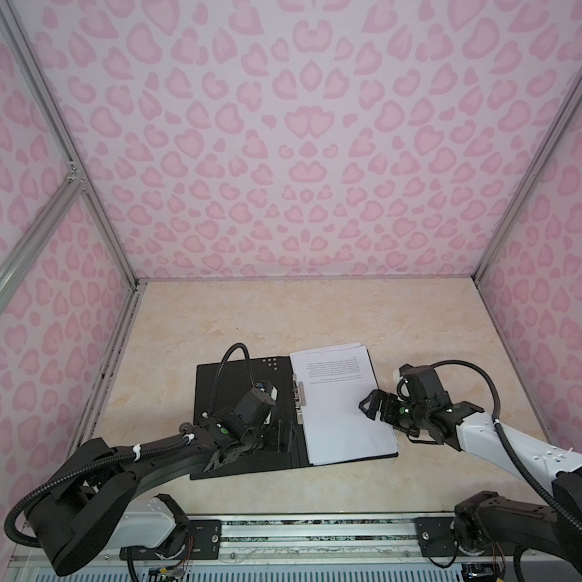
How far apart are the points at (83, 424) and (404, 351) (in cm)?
90.7
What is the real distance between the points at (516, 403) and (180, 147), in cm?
109.3
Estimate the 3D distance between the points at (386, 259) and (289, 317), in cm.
38.5
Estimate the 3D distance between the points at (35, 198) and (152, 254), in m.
0.402
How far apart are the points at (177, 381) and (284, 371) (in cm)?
29.4
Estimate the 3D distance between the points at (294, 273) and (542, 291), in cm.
72.7
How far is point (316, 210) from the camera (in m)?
1.073
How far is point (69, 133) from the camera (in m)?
0.883
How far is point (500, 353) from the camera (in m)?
1.053
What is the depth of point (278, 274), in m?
1.268
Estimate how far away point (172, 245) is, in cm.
116.0
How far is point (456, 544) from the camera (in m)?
0.729
